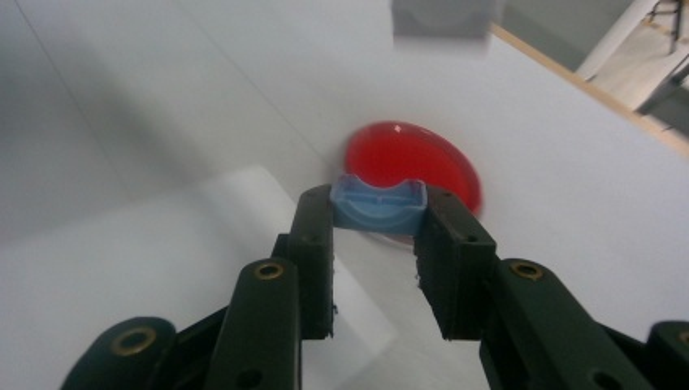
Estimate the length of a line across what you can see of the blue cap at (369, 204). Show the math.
Physical size ~ 2.2 cm
Edge pixels: (331, 201), (425, 209)
Size in pixels = sqrt((425 - 331)**2 + (209 - 201)**2) = 94 px
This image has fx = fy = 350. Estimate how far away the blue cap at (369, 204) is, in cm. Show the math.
Depth = focal length * physical size / size in pixels = 350 * 2.2 / 94 = 8.2 cm
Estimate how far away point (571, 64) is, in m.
1.443
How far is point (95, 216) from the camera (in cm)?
14.0
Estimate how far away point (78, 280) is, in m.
0.123
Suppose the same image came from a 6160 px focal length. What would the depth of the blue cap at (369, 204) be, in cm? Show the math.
Depth = focal length * physical size / size in pixels = 6160 * 2.2 / 94 = 144.2 cm
